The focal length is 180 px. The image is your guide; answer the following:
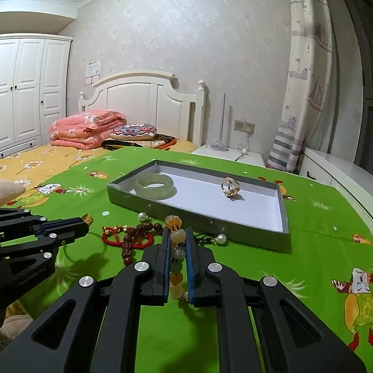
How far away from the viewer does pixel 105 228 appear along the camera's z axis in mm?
226

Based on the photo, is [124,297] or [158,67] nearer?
[124,297]

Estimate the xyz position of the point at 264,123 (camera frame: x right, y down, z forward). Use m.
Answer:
(0.647, -0.519, 1.295)

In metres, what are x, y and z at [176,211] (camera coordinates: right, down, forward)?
(-0.014, 0.034, 0.242)

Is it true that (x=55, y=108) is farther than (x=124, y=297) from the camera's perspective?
Yes

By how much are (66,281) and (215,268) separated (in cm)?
17.2

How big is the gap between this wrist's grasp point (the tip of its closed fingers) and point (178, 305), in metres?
0.076

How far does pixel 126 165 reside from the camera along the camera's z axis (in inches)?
18.19

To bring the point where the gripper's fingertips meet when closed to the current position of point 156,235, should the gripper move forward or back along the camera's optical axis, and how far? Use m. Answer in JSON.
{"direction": "forward", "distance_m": 0.102}

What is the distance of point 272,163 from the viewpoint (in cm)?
109.1

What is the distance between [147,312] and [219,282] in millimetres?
112

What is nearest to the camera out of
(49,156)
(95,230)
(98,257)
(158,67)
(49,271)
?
(49,271)

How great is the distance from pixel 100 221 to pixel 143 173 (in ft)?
0.527

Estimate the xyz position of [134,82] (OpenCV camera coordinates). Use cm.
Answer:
(-49.1, -101.2, 145.8)

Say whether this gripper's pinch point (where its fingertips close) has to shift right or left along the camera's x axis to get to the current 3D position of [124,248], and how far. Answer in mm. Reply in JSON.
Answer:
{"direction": "left", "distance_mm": 66}

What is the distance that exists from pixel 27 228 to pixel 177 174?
328 mm

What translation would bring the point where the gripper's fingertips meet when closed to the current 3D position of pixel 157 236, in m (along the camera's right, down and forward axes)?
(-0.033, 0.028, 0.101)

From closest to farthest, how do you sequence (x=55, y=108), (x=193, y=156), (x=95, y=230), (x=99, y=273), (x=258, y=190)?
(x=99, y=273) → (x=95, y=230) → (x=258, y=190) → (x=193, y=156) → (x=55, y=108)

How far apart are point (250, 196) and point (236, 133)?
3.942 ft

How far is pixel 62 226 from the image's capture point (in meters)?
0.141

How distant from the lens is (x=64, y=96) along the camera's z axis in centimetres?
181.7

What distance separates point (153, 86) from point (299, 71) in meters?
1.229

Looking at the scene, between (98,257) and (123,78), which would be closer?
(98,257)

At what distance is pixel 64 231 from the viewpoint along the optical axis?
14.1 cm

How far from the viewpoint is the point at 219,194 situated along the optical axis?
1.120 ft

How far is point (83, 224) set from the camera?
0.166 meters

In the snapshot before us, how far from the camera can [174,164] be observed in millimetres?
410
